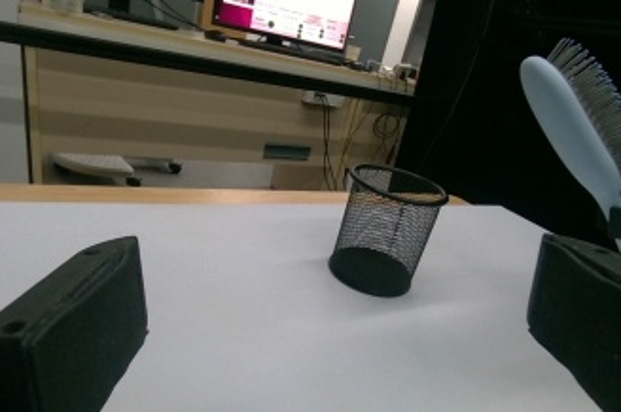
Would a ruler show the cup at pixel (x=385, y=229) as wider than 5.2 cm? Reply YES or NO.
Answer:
YES
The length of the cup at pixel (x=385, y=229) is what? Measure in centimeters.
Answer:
12.8 cm
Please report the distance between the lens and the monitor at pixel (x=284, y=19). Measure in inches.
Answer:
68.6 in
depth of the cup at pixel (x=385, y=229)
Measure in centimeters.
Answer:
34.7 cm
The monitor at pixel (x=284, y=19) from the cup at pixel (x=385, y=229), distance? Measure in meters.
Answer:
1.656 m
